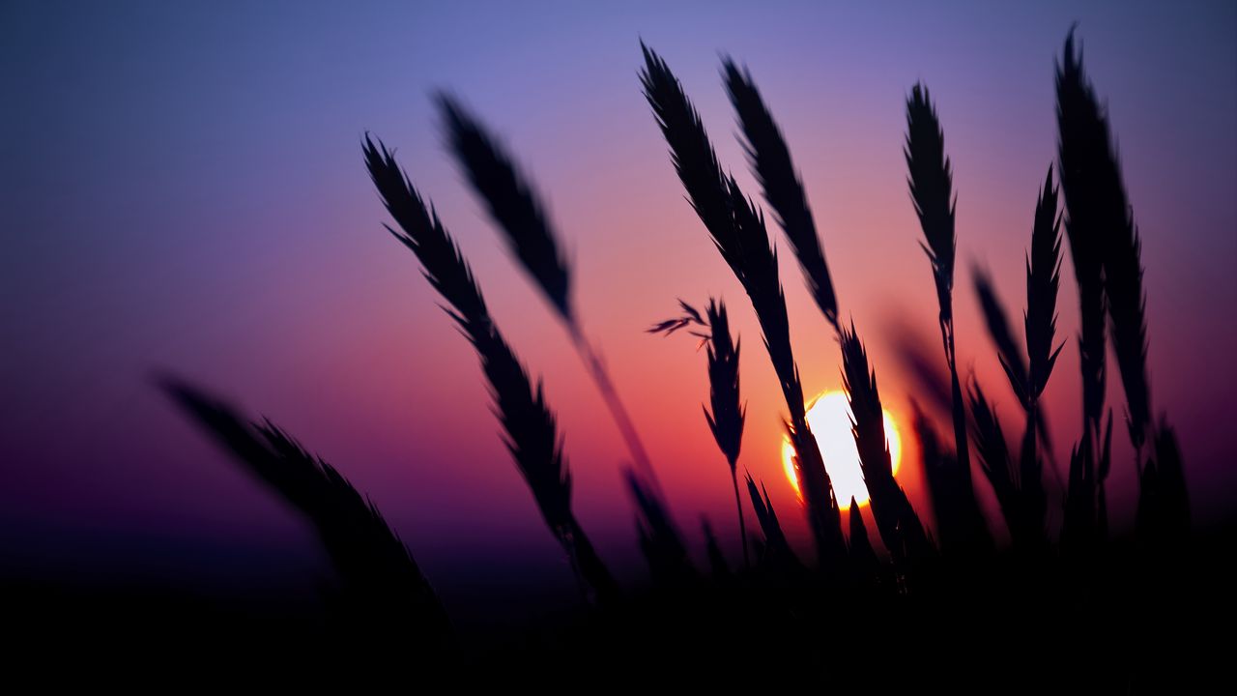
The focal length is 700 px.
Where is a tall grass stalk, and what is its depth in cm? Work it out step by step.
Location: (752, 274)
Edge pixels: (641, 43), (845, 556)
Span in pixels = sqrt((845 - 641)^2 + (556 - 43)^2) = 552 px
Real span ≈ 18.0 cm
Distance = focal length * real span / span in pixels = 700 * 18.0 / 552 = 22.8 cm
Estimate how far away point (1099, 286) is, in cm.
26.3
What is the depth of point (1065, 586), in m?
0.214
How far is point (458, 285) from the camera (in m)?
0.232
